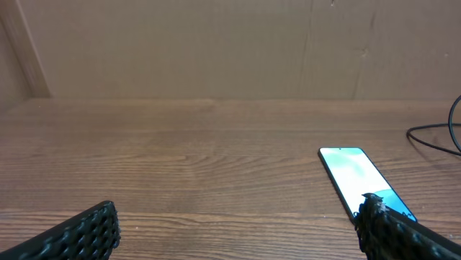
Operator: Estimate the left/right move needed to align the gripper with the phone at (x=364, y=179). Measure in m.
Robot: 0.19m to the right, approximately.
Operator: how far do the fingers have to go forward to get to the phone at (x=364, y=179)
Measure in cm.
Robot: It's 20cm.
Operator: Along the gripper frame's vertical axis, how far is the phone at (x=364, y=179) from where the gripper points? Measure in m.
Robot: Shift 0.14m down.
